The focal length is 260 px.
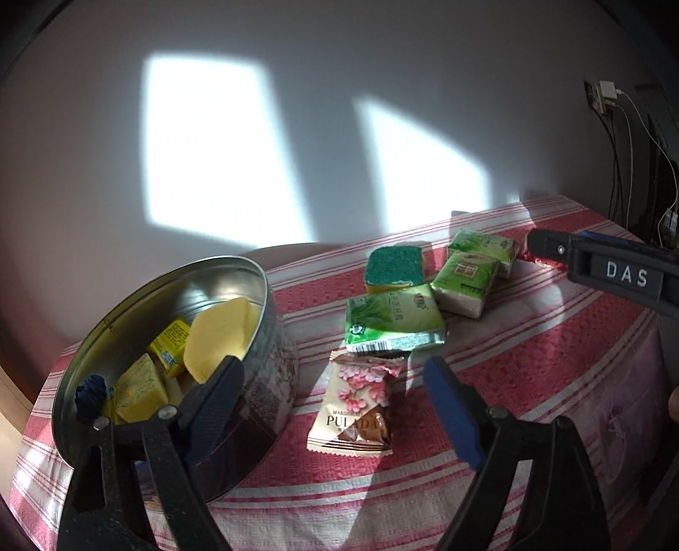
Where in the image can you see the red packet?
[546, 262]

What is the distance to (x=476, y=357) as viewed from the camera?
165 mm

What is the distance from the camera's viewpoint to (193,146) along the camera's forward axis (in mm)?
260

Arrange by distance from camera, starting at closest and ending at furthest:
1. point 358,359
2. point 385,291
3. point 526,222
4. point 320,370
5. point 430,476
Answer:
point 430,476
point 358,359
point 320,370
point 385,291
point 526,222

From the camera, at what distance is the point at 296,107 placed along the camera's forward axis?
25.9cm

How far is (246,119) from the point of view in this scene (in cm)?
25.6

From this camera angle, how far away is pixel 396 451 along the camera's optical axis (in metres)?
0.128

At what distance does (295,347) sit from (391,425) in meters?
0.106

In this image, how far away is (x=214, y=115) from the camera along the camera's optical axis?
0.801ft

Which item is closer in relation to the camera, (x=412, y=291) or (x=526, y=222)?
(x=412, y=291)

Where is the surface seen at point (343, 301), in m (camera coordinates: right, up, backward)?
(0.011, -0.012, -0.259)

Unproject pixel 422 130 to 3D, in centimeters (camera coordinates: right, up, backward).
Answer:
(12.4, 22.0, -29.5)

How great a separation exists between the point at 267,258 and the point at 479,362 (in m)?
0.299

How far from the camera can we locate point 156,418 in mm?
61

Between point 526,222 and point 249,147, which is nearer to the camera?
point 249,147

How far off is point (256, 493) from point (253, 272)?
0.181 meters

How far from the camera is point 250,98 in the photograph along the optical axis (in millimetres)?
243

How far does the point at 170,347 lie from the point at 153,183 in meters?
0.223
